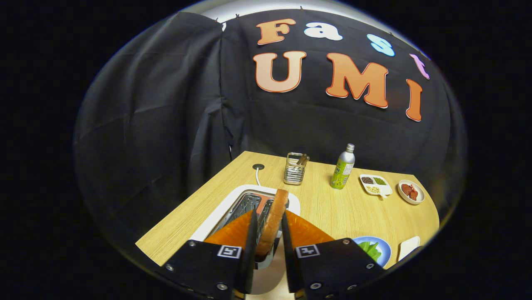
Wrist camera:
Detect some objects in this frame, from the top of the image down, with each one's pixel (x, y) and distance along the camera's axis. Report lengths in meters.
1. orange letter: [264, 80]; 0.696 m
2. green bottle: [346, 160]; 0.423 m
3. metal wire basket: [294, 172]; 0.503 m

